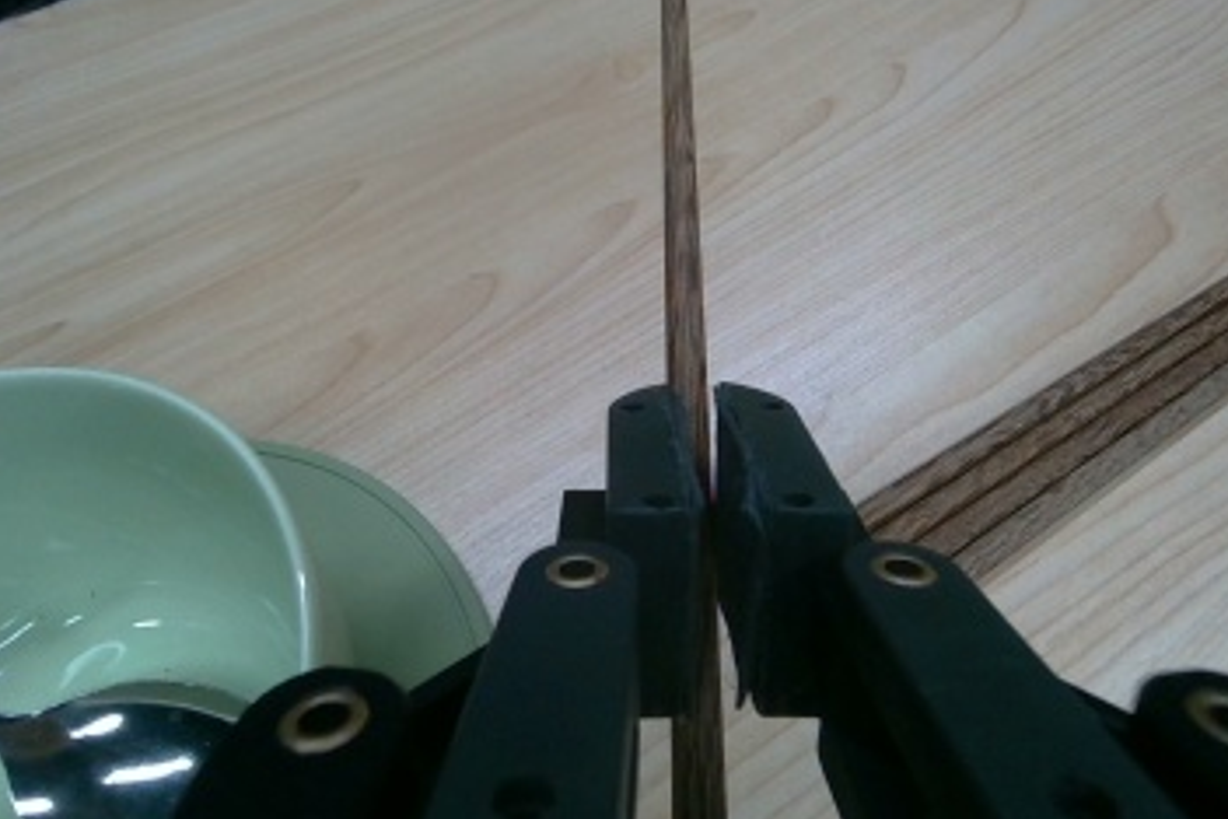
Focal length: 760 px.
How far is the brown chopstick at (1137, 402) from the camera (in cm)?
19.0
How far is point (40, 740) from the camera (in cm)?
13.2
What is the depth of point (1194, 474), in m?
0.186
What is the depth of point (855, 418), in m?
0.198
